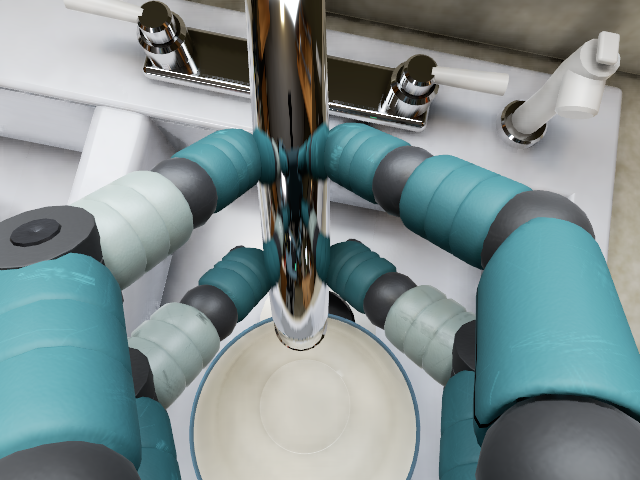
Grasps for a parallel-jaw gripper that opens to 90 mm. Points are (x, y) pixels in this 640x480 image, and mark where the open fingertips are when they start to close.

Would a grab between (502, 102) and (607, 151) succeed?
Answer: No

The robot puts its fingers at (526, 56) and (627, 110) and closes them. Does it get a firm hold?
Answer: Yes

